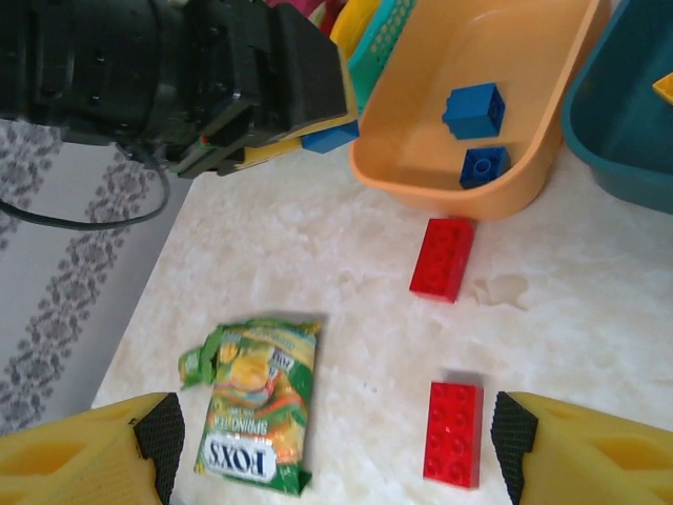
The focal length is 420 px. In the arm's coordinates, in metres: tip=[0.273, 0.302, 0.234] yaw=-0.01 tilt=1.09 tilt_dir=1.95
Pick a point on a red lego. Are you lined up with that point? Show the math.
Red lego: pixel (456, 404)
Going straight down, the gripper lands at: (552, 457)
Gap right in the image ≈ -0.048 m
Gap up in the image ≈ 0.034 m
Image right, in the arm's axes = (cos(yaw), sin(yaw)) = (cos(-0.01), sin(-0.01)) = (1.000, -0.010)
Image up, in the arm's axes = (-sin(yaw), cos(yaw)) = (0.010, 1.000)
Move = gap right · image right + gap up · image up = -0.048 · (1.000, -0.010) + 0.034 · (0.010, 1.000) = (-0.048, 0.034) m
New position = tip + move = (0.273, 0.302) + (-0.048, 0.034) = (0.225, 0.336) m
Distance to move = √((-0.048)² + 0.034²) = 0.059 m
Lined up (within 0.02 m)? 0.059 ≥ 0.02, so no
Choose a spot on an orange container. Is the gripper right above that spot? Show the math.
Orange container: pixel (527, 46)
Going straight down, the gripper lands at: (552, 457)
Gap right in the image ≈ 0.062 m, after correcting for the viewing angle (in raw pixels, the point is left of the landing spot)
Gap up in the image ≈ 0.331 m
Image right, in the arm's axes = (cos(yaw), sin(yaw)) = (cos(-0.01), sin(-0.01)) = (1.000, -0.010)
Image up, in the arm's axes = (-sin(yaw), cos(yaw)) = (0.010, 1.000)
Move = gap right · image right + gap up · image up = 0.062 · (1.000, -0.010) + 0.331 · (0.010, 1.000) = (0.065, 0.330) m
New position = tip + move = (0.273, 0.302) + (0.065, 0.330) = (0.338, 0.632) m
Distance to move = √(0.065² + 0.330²) = 0.336 m
Lined up (within 0.02 m)? 0.336 ≥ 0.02, so no
